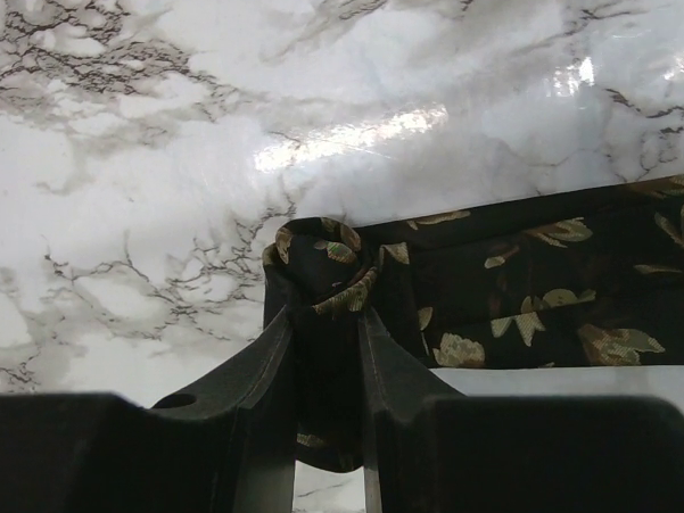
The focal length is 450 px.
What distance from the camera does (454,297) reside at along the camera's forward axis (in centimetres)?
17.8

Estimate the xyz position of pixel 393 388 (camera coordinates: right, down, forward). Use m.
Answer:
(0.009, 0.024, 0.081)

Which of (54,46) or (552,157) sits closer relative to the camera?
(552,157)

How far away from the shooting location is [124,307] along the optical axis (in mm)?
235

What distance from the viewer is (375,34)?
0.172 m

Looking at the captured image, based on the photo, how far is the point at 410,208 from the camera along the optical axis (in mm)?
183

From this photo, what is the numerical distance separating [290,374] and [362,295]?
0.160 feet

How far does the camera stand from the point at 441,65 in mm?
168

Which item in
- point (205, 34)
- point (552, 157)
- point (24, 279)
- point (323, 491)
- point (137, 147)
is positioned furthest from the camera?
point (24, 279)

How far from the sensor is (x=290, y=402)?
7.3 cm

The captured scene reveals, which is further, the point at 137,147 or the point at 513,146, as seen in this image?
the point at 137,147

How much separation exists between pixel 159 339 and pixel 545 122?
20.7 cm

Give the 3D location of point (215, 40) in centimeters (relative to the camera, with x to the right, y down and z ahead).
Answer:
(-5.4, -9.2, 19.0)

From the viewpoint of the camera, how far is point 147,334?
23.5 cm

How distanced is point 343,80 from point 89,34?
123 millimetres

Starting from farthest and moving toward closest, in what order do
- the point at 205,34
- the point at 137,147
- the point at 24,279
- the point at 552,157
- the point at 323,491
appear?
the point at 24,279 > the point at 137,147 > the point at 205,34 > the point at 552,157 > the point at 323,491

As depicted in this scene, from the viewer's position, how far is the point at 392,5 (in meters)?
0.168

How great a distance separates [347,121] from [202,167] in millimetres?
72

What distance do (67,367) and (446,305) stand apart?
0.220 metres

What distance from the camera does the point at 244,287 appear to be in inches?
8.38

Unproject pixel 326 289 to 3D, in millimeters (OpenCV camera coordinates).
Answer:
(-5, 10, 136)

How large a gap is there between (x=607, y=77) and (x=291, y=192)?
127 mm

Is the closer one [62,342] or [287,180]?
[287,180]
